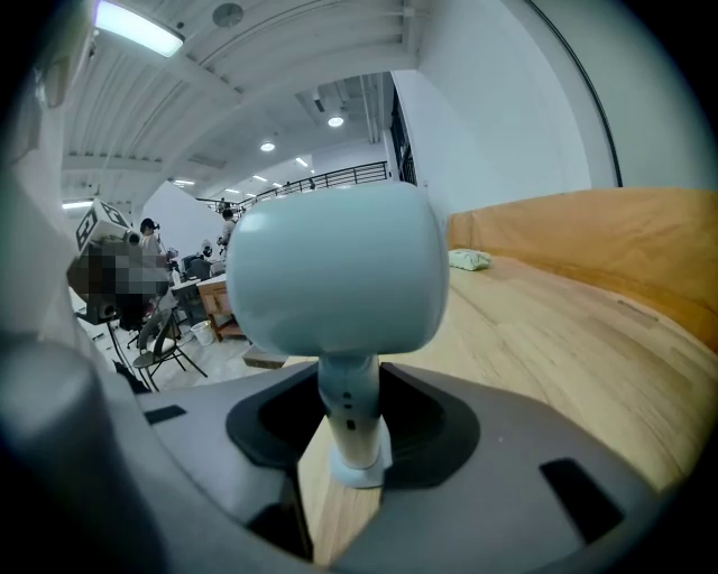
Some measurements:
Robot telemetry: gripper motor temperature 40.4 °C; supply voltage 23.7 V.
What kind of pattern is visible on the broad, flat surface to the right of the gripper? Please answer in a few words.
A light wood-grain pattern
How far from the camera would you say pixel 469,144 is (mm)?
approximately 831 mm
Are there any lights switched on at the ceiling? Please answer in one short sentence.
Yes, several ceiling lights are switched on.
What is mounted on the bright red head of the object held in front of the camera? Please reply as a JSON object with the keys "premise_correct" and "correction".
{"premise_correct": false, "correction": "The head of the object in front of the camera is pale blue, not bright red, and nothing is visibly mounted on it."}
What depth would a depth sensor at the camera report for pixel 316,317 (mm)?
approximately 63 mm
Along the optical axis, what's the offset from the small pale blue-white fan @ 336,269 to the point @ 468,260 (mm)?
approximately 492 mm
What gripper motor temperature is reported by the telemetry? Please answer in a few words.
40.4 °C
